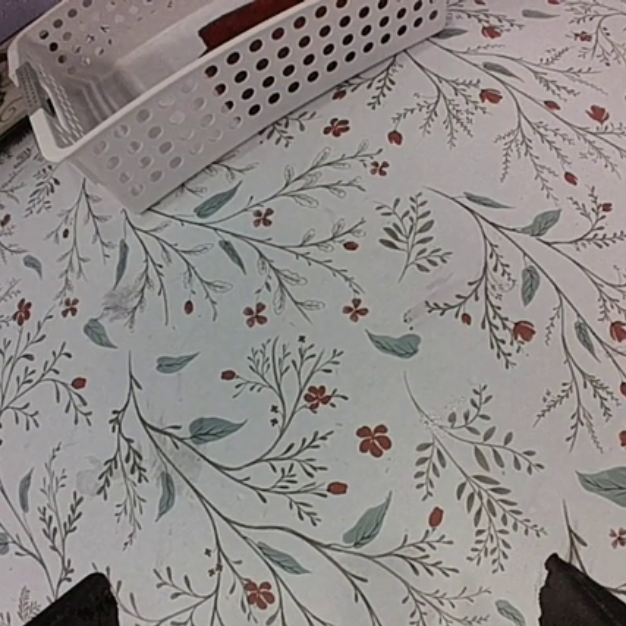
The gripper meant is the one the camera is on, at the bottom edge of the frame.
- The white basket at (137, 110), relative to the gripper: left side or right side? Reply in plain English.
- To grasp the white basket at (137, 110), the jaws have to slide left.
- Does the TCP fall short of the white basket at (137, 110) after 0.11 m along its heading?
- Yes
